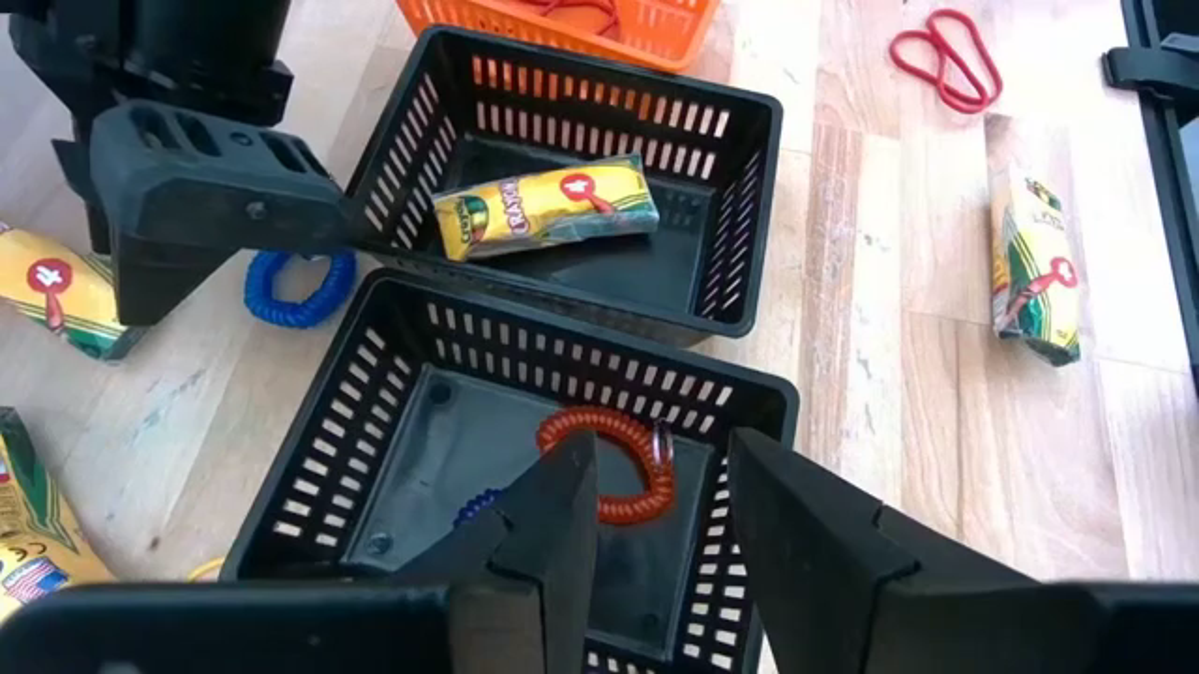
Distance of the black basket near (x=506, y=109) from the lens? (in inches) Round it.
Estimated at 11 in.
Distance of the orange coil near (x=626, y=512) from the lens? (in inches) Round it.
Estimated at 9 in.
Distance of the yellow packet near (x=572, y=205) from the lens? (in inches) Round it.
Estimated at 10 in.
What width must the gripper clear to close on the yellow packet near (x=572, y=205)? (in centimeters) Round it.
I'd put it at 3 cm.
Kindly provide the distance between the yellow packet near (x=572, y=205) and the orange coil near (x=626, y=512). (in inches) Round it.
Roughly 5 in.
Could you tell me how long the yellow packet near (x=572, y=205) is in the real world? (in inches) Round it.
It comes to about 4 in.
